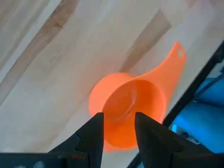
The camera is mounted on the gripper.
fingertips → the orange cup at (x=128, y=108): 4.5 in
